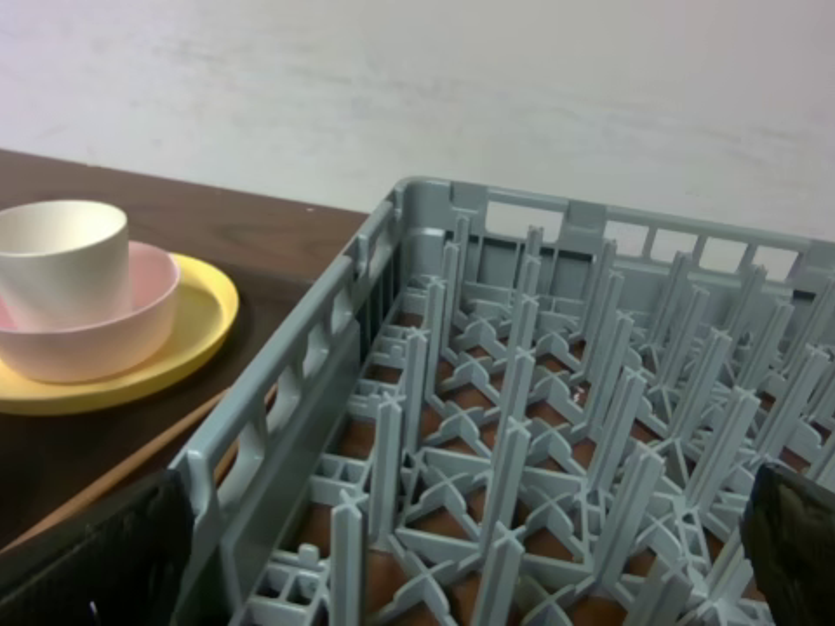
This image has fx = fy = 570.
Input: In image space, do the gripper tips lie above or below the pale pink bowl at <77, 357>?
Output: The gripper tips appear below the pale pink bowl at <77, 357> in the shot.
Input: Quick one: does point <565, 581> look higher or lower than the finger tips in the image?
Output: Point <565, 581> is lower in the image.
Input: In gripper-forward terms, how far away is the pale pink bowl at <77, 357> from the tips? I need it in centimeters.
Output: Roughly 20.9 cm.
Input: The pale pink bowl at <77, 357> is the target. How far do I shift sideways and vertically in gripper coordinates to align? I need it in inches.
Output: To line the gripper up with the pale pink bowl at <77, 357> in its own frame, it should move 8.7 in to the left and 3.4 in down.
